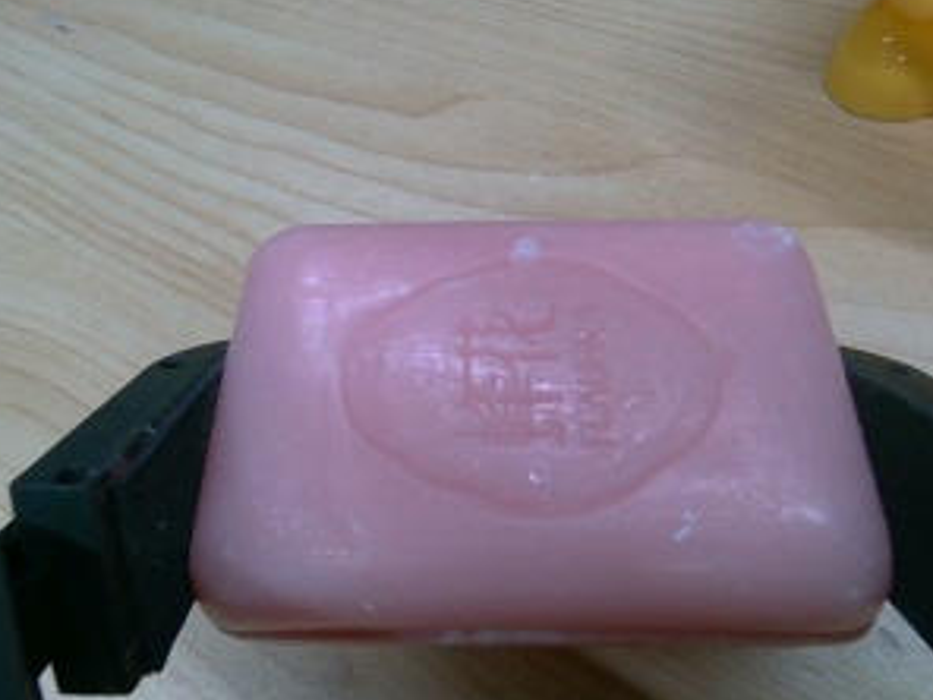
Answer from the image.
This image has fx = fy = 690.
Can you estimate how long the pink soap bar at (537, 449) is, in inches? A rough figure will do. 3 in
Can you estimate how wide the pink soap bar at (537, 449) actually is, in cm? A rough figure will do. 5 cm
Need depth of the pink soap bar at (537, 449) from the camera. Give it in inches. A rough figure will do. 3 in
